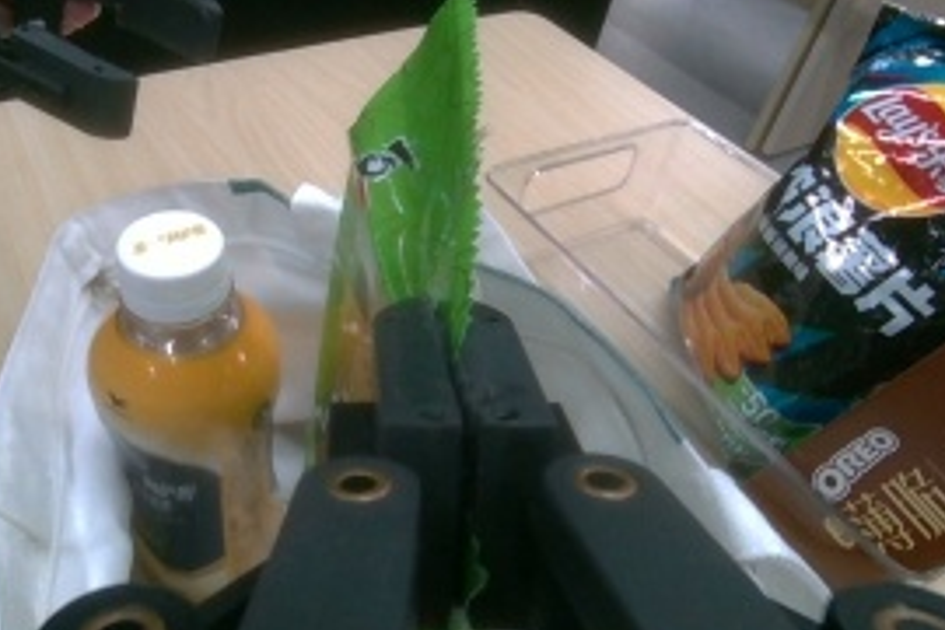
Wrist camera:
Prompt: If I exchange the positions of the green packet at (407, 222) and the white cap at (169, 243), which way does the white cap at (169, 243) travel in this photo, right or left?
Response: right

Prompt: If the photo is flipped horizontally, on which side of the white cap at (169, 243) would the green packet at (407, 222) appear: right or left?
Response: left

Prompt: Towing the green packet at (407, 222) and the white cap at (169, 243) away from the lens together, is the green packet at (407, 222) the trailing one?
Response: yes

